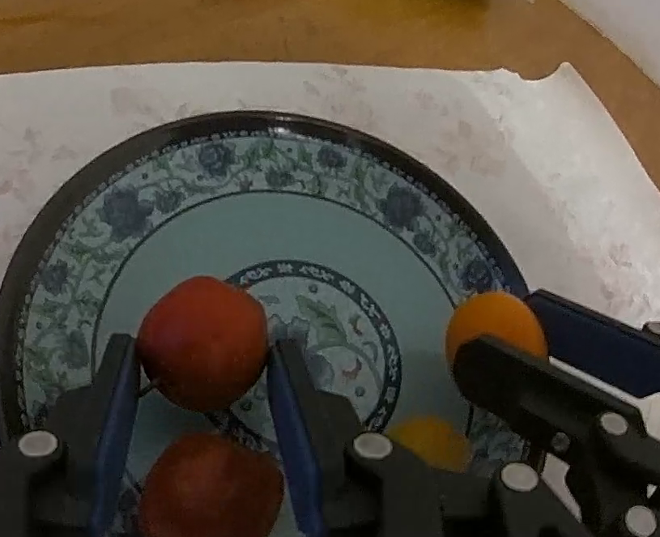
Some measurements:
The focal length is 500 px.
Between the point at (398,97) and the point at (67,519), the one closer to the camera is the point at (67,519).
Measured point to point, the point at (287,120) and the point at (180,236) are 6 cm apart.
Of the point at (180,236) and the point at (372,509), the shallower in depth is the point at (372,509).
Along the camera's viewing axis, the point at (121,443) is 8 cm out.
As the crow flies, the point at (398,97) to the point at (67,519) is 24 cm.
